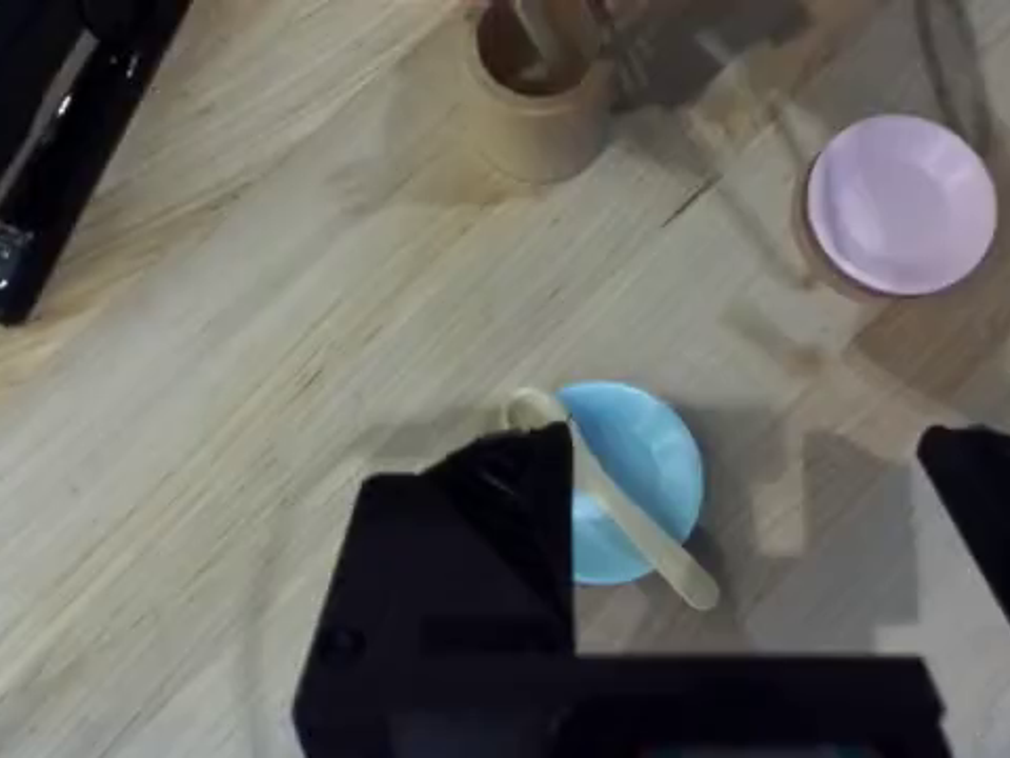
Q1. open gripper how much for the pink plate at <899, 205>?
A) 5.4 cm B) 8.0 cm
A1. B)

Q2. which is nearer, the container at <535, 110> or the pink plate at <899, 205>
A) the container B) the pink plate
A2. A)

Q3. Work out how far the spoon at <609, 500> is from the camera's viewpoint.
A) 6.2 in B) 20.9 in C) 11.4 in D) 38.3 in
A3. C)

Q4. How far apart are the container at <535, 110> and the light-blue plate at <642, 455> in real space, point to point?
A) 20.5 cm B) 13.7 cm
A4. B)

